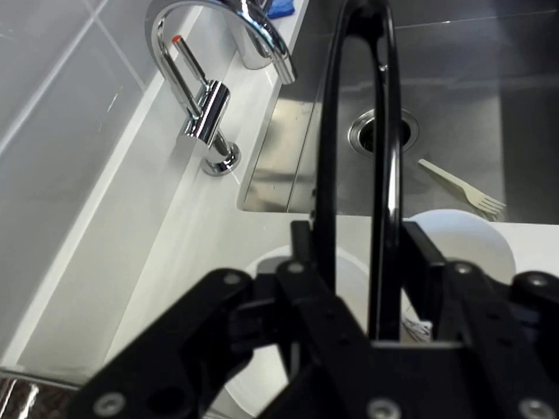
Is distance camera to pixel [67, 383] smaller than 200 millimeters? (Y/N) N
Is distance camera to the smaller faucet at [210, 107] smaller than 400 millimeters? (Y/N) N
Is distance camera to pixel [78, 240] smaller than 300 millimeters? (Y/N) N
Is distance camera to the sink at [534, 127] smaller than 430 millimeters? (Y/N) N
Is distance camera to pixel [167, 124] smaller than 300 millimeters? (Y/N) N
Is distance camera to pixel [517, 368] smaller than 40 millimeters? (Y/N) N
